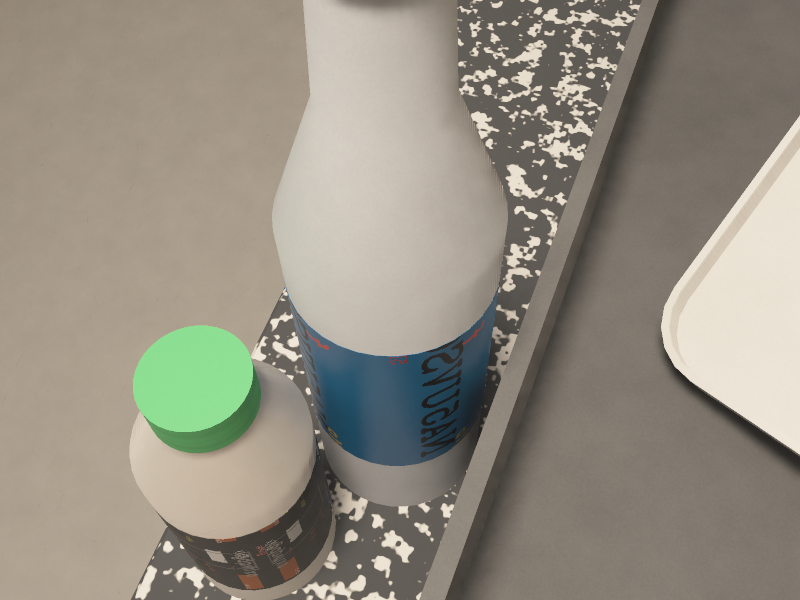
1. is the bottle at (231,463) further away than 100mm from cam
yes
2. Estimate how far from the lens the point at (52,142) is. Use millimetres. Leave out the unit.
1652
3. Distance of the point at (80,23) from the lens, in millimetres? Leave out the unit.
1834
4. What's the distance from my viewpoint to the point at (270,336), in millimetres? Leave out the unit.
361
5. which one closer to camera, the point at (215,565) or the point at (272,145)?
point at (215,565)
6. Tell me which of the point at (518,515) and the point at (754,63) sits nearer to the lens.
point at (518,515)
